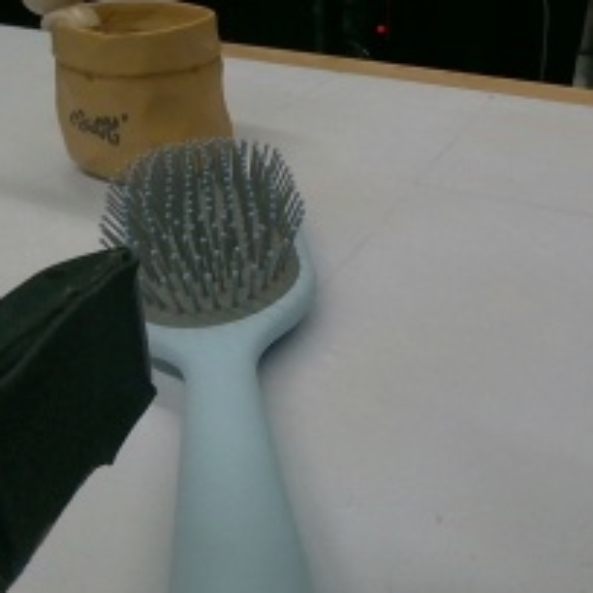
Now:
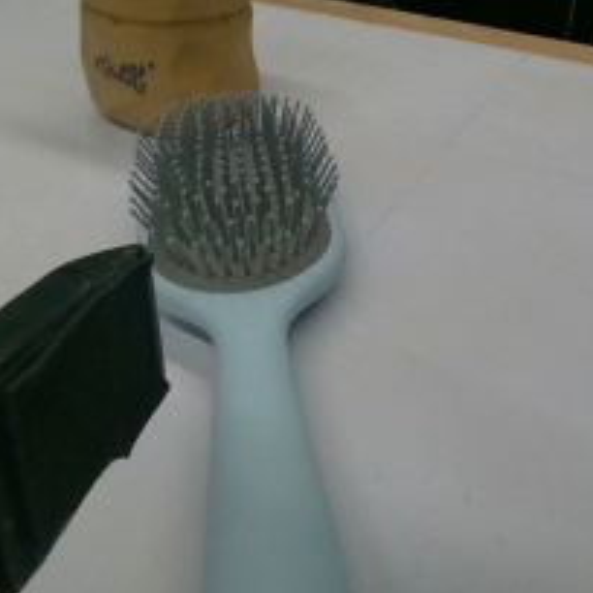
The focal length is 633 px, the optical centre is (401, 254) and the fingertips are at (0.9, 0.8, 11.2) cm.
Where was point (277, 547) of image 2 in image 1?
[243, 570]
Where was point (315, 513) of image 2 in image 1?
[282, 533]
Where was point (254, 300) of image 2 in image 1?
[223, 333]
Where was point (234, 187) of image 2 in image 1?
[201, 225]
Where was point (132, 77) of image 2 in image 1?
[106, 129]
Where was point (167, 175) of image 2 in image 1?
[137, 217]
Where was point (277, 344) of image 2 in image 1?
[247, 374]
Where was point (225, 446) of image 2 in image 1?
[192, 475]
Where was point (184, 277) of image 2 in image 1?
[154, 315]
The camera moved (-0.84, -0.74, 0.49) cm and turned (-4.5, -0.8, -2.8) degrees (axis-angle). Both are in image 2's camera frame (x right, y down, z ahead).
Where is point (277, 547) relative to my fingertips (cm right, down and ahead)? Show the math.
Match in image 1: (243, 570)
Lens distortion: small
Corrected for the turn = (243, 570) rotated by (4.5, 0.8, 2.8) degrees = (244, 502)
Parallax in y = 502 - 547 = -45 px
Pixels from centre = 502 - 254 = 248 px
Depth = (focal length · move down - pixels from centre · move ahead) / parallax = (633 · (-0.74) - 248 · 0.49) / (-45) = (-468.42 - 121.52) / (-45) = -589.94 / (-45) = 13.1 cm
Right of the camera = (x - centre x) · depth / focal length = (277 - 401) · 13.1 / 633 = -2.6 cm
Down from the camera = (y - centre y) · depth / focal length = (547 - 254) · 13.1 / 633 = 6.1 cm
Offset = (right, down, depth) - fingertips = (-2.6, 6.1, 13.1) - (0.9, 0.8, 11.2) = (-3.5, 5.3, 1.9) cm
Would the fingertips close on that exact spot? no
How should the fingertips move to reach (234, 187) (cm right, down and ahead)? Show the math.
Match in image 1: (201, 225)
Lens distortion: small
Corrected for the turn = (201, 225) rotated by (4.5, 0.8, 2.8) degrees = (212, 166)
Parallax in x = 212 - 234 = -22 px
Pixels from centre = 212 - 401 = -189 px
Depth = (focal length · move right - pixels from centre · move ahead) / parallax = (633 · (-0.84) - (-189) · 0.49) / (-22) = (-531.72 - (-92.61)) / (-22) = -439.11 / (-22) = 20.0 cm
Right of the camera = (x - centre x) · depth / focal length = (234 - 401) · 20.0 / 633 = -5.3 cm
Down from the camera = (y - centre y) · depth / focal length = (187 - 254) · 20.0 / 633 = -2.1 cm
Offset = (right, down, depth) - fingertips = (-5.3, -2.1, 20.0) - (0.9, 0.8, 11.2) = (-6.2, -2.9, 8.8) cm
Would the fingertips close on that exact spot? no
